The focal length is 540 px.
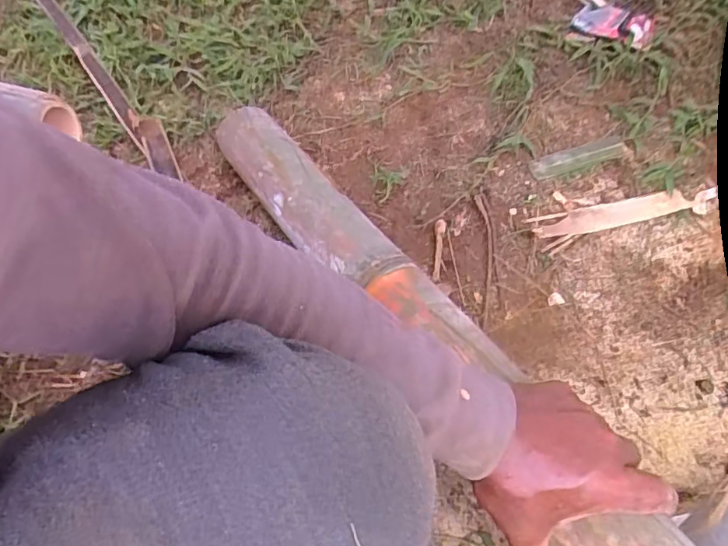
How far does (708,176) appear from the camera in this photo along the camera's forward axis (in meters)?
0.755

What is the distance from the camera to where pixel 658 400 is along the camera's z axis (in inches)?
23.20

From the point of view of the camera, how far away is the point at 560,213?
725 millimetres

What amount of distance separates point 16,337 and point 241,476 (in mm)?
107

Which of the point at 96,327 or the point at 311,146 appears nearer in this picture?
the point at 96,327

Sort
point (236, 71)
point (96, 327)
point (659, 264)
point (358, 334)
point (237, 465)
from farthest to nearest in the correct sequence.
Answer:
point (236, 71)
point (659, 264)
point (358, 334)
point (96, 327)
point (237, 465)

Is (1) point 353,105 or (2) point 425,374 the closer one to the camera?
(2) point 425,374

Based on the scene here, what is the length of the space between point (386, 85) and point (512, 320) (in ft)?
1.489

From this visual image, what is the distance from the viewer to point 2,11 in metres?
1.045

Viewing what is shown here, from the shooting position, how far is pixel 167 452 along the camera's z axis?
180 millimetres

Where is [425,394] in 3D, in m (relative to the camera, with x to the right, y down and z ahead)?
(0.036, 0.071, 0.314)

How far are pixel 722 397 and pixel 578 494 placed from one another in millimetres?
358

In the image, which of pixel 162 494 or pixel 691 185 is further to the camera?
pixel 691 185

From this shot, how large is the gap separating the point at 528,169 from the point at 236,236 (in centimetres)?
59.2

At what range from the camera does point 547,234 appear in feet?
2.310

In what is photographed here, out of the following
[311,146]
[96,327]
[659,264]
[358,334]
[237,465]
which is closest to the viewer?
[237,465]

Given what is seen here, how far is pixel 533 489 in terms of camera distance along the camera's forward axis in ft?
1.111

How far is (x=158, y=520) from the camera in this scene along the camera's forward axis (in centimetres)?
17.2

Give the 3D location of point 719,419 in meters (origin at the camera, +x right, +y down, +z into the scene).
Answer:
(0.377, 0.155, 0.572)

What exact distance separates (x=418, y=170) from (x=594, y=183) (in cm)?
24.5

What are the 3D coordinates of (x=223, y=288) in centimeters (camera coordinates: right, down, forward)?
(-6.9, 0.7, 26.6)

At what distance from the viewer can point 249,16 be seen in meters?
1.048

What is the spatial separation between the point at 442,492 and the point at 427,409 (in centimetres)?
27.5
